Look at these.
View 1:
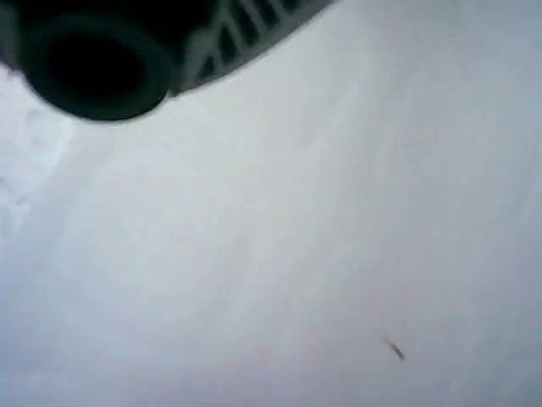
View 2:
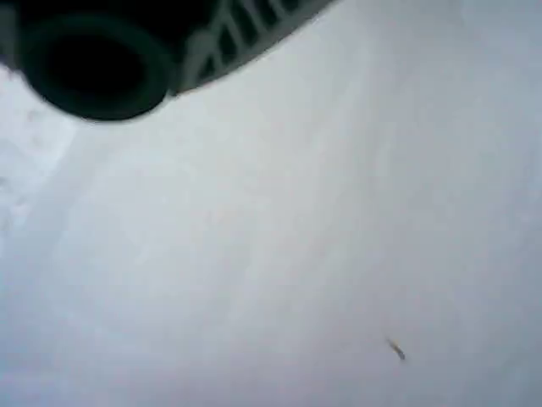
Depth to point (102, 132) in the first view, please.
24.8 cm
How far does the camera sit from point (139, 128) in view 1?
24.8 cm
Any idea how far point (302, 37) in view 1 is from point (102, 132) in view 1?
14.1 cm
